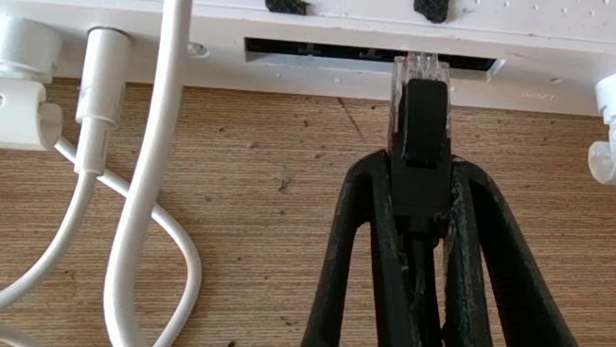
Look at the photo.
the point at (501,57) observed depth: 142 millimeters
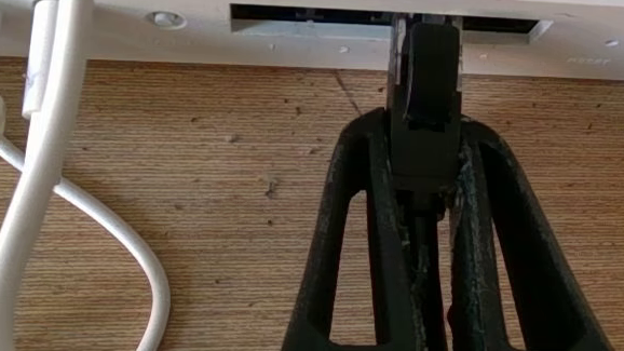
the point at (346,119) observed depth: 148 millimeters
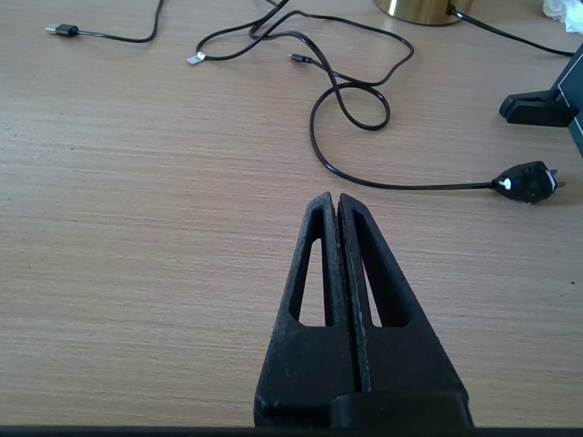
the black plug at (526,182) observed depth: 283 millimeters
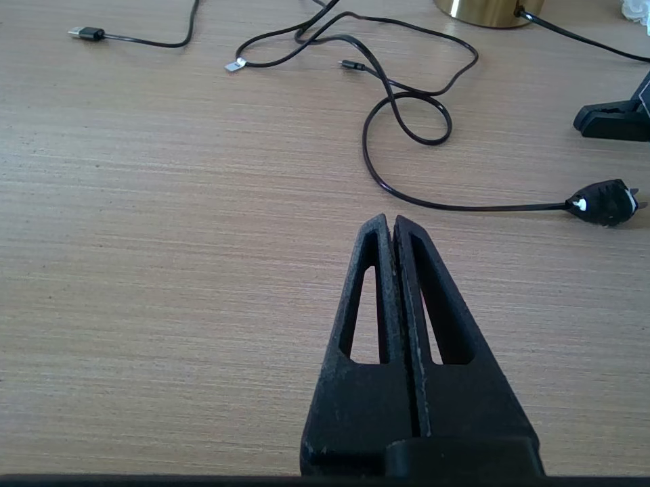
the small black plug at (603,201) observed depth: 277 millimeters
